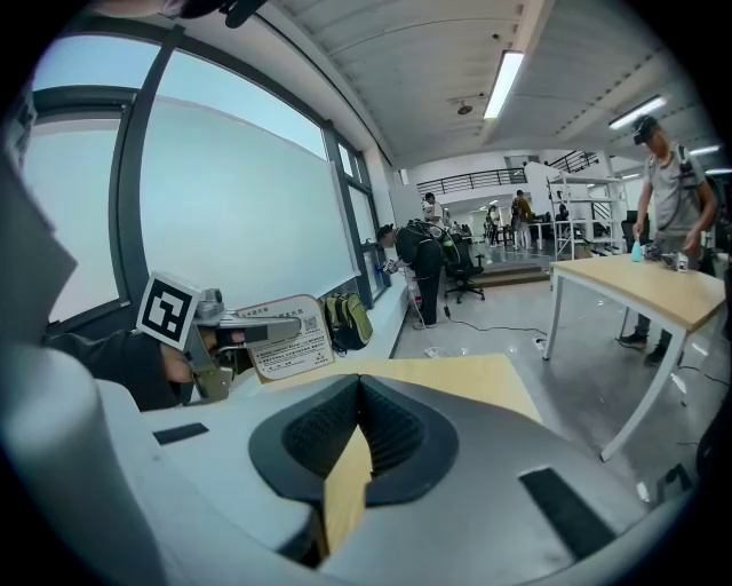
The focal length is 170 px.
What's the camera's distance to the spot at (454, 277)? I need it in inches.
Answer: 99.1 inches
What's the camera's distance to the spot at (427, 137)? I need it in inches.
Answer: 92.5 inches
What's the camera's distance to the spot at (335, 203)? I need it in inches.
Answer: 62.7 inches
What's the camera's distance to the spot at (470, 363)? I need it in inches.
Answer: 14.2 inches
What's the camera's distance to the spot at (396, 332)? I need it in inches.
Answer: 67.8 inches
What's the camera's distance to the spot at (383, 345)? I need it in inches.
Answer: 52.6 inches
